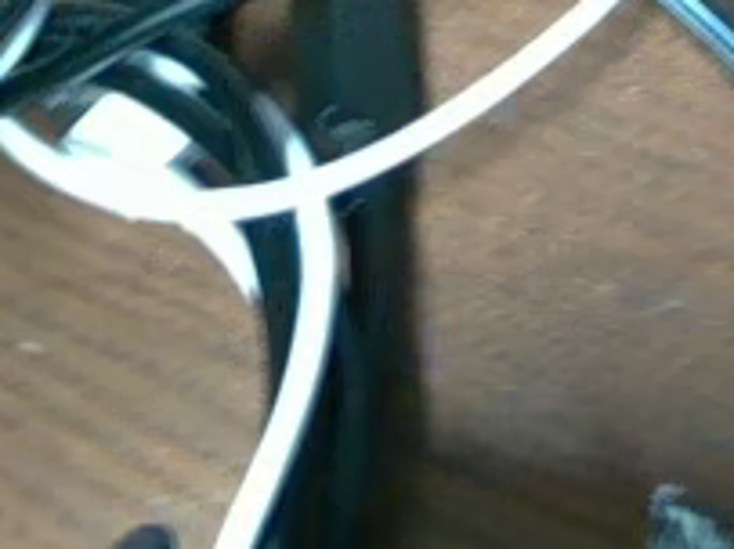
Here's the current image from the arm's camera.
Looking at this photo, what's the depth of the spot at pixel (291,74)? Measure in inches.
6.1 in
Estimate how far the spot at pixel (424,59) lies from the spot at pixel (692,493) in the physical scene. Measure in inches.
2.5 in
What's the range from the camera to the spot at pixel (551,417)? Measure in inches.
5.2 in
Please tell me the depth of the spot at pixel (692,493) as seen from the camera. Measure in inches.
5.0 in
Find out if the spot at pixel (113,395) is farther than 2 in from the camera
yes
